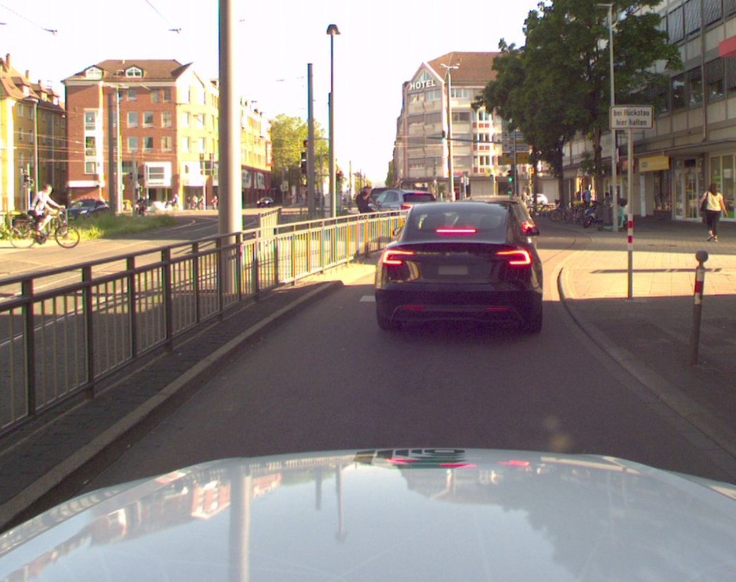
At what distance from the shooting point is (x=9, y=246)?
19.2 m

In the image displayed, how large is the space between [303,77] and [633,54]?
1333 cm

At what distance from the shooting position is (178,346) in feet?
21.6

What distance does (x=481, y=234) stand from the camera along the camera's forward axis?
690cm

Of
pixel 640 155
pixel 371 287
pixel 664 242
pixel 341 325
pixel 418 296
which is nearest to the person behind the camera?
pixel 418 296

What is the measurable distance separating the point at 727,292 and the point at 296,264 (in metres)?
6.34

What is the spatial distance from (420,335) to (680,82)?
29.3m

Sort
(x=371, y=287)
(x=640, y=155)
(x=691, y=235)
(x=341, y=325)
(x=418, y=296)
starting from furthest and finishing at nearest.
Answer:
(x=640, y=155), (x=691, y=235), (x=371, y=287), (x=341, y=325), (x=418, y=296)

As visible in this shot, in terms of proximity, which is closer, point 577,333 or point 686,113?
point 577,333

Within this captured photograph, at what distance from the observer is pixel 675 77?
3038 cm

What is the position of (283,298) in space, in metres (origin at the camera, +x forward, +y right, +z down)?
(9.47, -1.12, 0.06)

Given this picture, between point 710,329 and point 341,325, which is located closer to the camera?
point 710,329

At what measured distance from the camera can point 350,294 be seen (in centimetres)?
1029

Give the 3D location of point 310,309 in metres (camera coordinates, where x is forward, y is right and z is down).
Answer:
(9.21, -0.72, 0.20)

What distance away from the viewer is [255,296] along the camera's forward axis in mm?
9168

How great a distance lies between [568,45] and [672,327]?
71.5 ft

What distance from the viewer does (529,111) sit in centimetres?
2785

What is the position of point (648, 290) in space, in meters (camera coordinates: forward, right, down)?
(10.12, 4.24, -0.03)

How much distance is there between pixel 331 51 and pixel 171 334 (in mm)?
7999

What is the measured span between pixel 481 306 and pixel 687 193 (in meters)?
27.6

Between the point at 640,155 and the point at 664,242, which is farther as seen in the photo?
the point at 640,155

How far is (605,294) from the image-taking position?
32.3ft

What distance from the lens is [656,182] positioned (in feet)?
114
